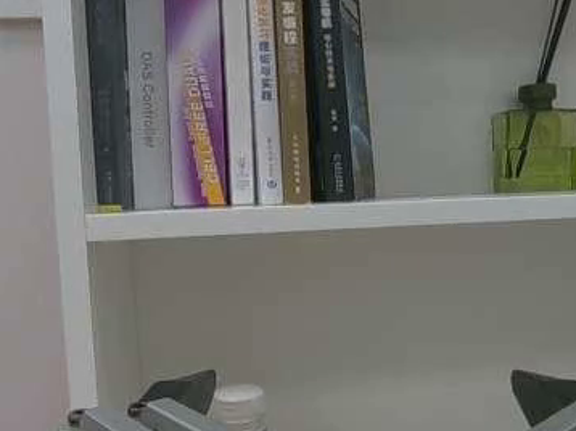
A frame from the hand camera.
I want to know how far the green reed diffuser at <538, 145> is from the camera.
26.6 inches
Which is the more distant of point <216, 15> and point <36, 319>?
point <36, 319>
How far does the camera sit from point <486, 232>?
27.9 inches
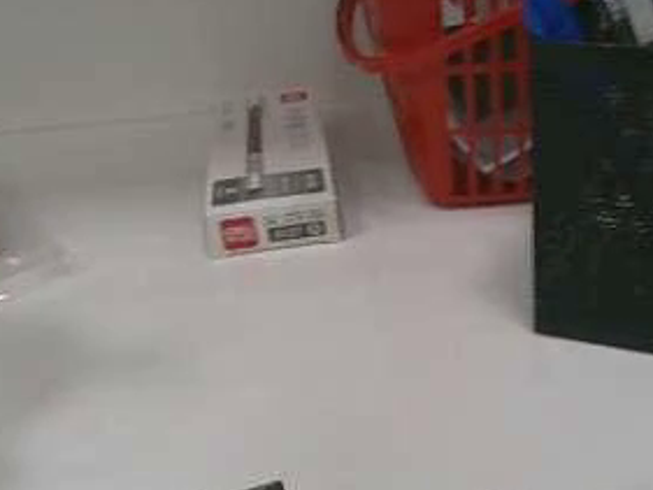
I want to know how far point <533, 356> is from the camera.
12.4 inches
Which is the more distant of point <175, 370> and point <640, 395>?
point <175, 370>
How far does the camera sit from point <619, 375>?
11.8 inches
